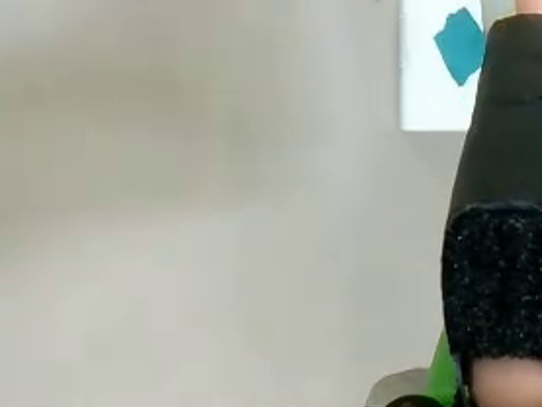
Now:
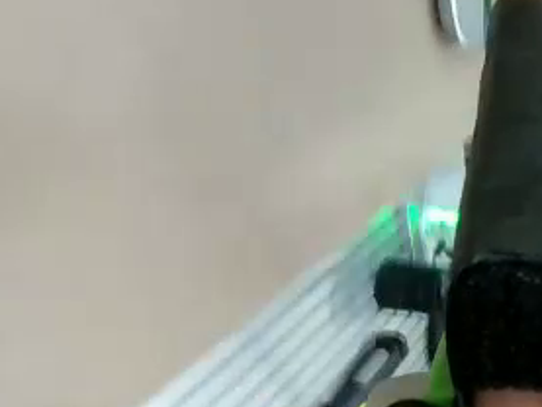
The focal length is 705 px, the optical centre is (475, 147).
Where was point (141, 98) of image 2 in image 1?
[362, 377]
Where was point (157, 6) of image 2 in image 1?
[395, 285]
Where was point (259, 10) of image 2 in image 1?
hidden
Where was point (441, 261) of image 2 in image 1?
out of view
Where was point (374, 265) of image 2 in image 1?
out of view
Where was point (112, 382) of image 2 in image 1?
out of view
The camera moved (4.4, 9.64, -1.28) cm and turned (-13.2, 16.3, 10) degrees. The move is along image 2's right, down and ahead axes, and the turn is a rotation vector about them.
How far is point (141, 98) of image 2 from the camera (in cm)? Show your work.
In image 1: (362, 377)
Lens distortion: too large to triangulate
Depth by eye ≈ 40.9 cm
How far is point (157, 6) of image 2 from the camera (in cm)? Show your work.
In image 1: (395, 285)
Lens distortion: too large to triangulate
Depth by eye ≈ 41.6 cm
